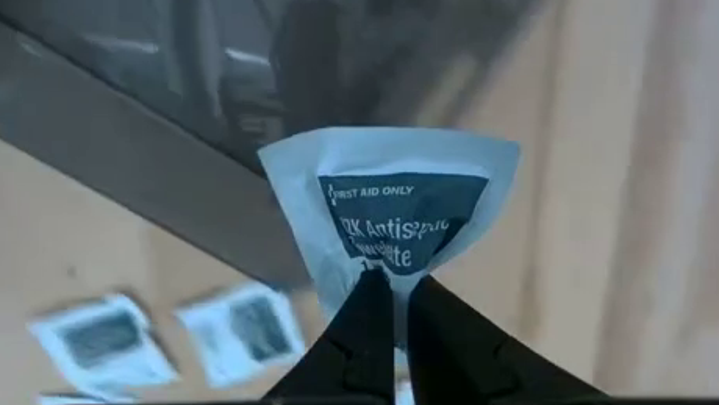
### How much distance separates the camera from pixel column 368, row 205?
As far as I can tell, pixel column 368, row 205 is 0.105 m from the camera.

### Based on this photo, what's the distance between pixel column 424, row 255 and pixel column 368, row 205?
distance from pixel column 424, row 255 to pixel column 368, row 205 is roughly 0.015 m

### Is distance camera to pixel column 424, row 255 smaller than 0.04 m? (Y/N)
N.

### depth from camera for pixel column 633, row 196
Pixel column 633, row 196 appears at a camera distance of 0.254 m.

